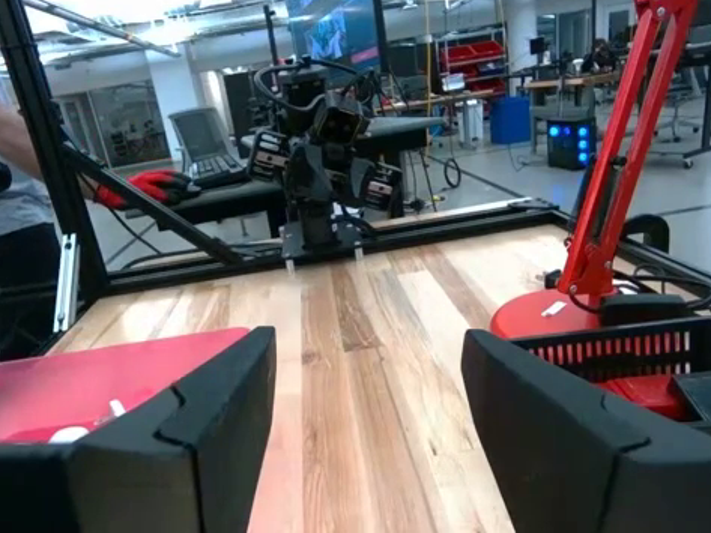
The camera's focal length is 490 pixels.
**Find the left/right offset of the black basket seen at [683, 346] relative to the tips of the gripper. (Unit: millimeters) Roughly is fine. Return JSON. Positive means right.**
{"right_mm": 251}

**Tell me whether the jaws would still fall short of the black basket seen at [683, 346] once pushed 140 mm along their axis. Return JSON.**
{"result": true}

